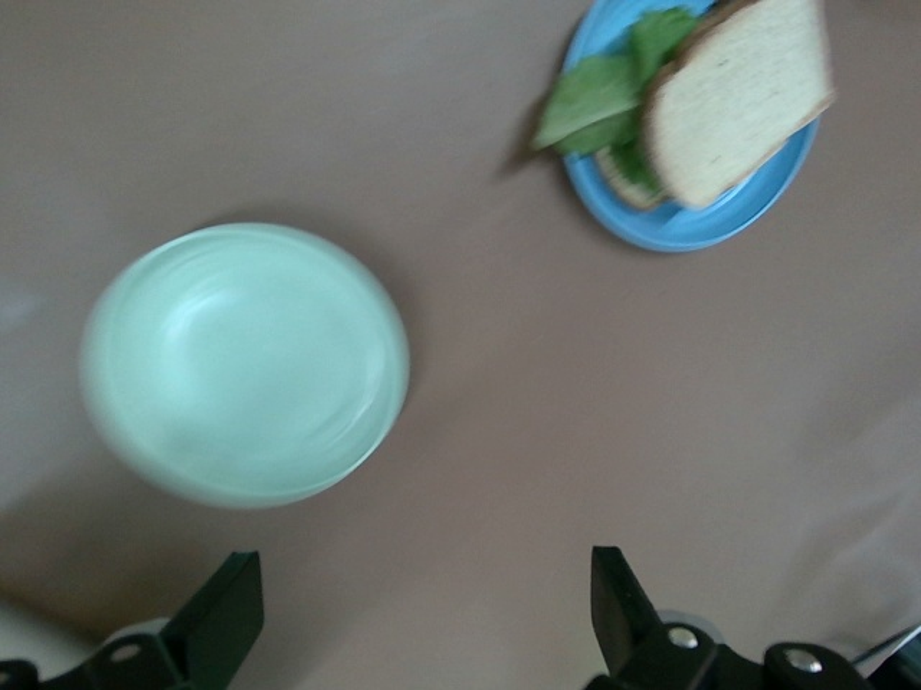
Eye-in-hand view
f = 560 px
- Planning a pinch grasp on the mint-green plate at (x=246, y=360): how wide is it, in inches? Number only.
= 9.0
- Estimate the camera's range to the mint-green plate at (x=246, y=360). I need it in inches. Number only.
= 15.6
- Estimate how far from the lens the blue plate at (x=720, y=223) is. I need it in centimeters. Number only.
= 43.2
